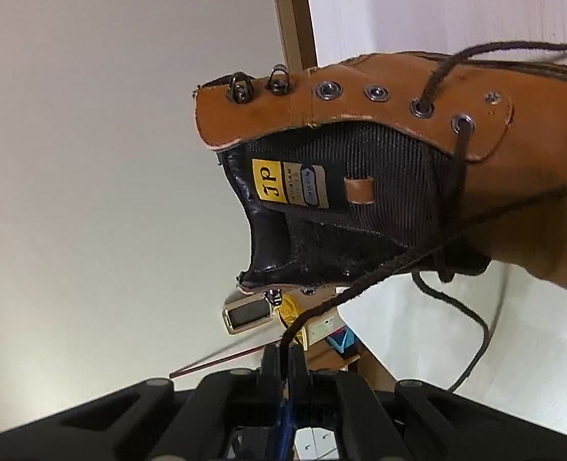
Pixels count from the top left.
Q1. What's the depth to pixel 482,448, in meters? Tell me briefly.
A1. The z-distance from the camera to pixel 482,448 is 0.052 m.

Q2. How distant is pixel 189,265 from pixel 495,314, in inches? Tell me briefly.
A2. Going straight from pixel 495,314 to pixel 189,265 covers 63.8 in.

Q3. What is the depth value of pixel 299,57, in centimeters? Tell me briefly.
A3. Along the camera's viewing axis, pixel 299,57 is 148.0 cm out.

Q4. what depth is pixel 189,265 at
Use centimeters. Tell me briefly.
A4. Pixel 189,265 sits 173.8 cm from the camera.

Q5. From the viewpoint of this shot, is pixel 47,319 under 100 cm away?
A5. No.

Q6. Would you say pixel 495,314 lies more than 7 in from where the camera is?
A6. Yes.

